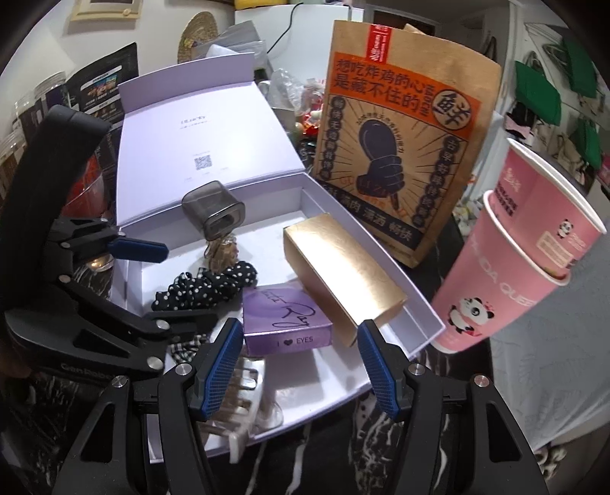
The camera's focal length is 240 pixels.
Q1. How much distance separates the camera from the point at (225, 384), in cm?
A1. 8.6 cm

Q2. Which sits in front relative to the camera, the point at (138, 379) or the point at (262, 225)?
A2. the point at (138, 379)

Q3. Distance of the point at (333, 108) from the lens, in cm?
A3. 19.6 cm

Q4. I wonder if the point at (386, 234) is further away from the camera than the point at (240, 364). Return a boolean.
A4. true

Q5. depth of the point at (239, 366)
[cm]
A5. 11.8 cm

